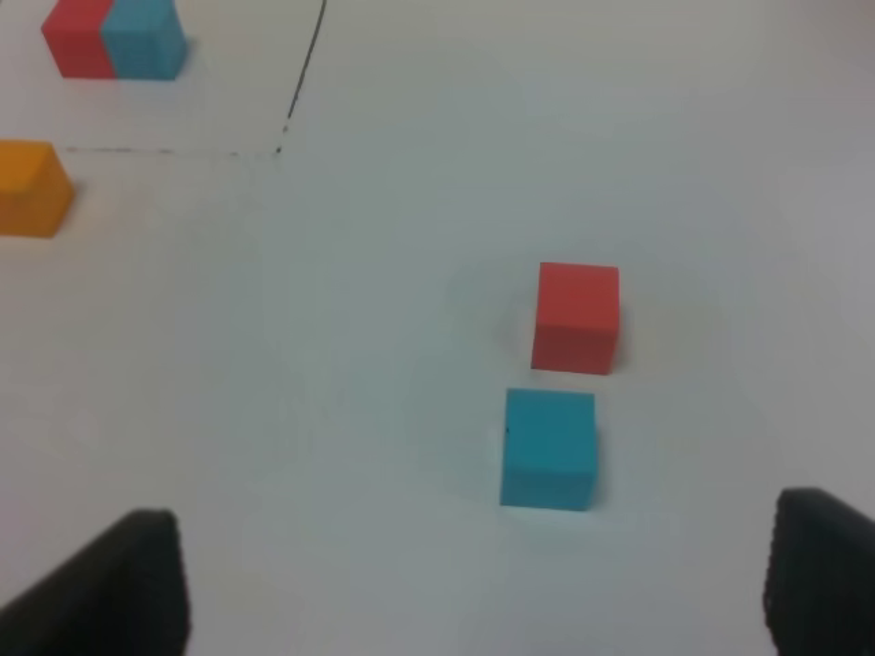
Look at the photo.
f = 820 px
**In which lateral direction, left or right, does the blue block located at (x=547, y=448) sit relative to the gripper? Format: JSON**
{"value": "right"}

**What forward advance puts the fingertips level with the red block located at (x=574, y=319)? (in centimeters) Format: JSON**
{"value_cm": 25.9}

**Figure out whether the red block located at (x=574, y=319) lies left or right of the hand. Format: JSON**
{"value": "right"}

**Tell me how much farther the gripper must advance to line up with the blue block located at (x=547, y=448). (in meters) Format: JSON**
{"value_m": 0.204}

